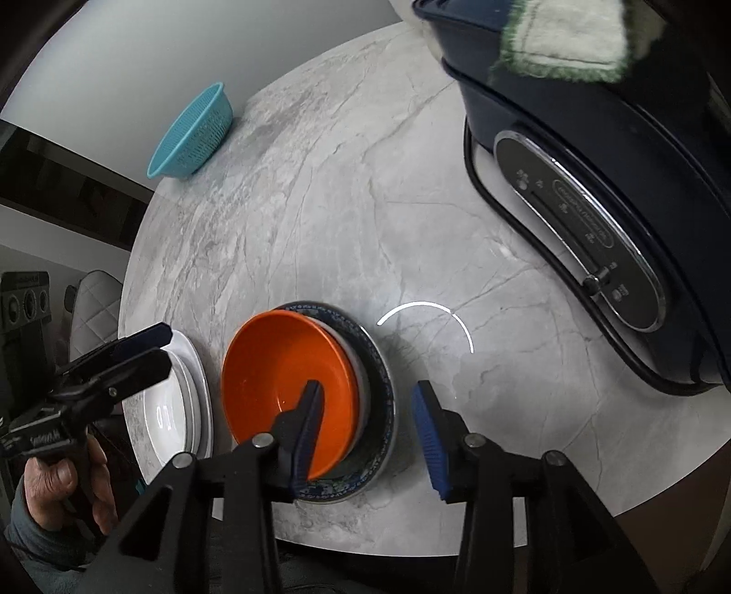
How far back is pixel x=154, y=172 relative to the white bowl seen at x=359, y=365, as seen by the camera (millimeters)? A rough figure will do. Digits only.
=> 219
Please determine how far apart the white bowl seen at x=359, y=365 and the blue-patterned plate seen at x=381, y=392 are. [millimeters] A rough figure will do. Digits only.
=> 22
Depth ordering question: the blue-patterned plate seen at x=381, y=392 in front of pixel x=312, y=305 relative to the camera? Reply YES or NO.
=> YES
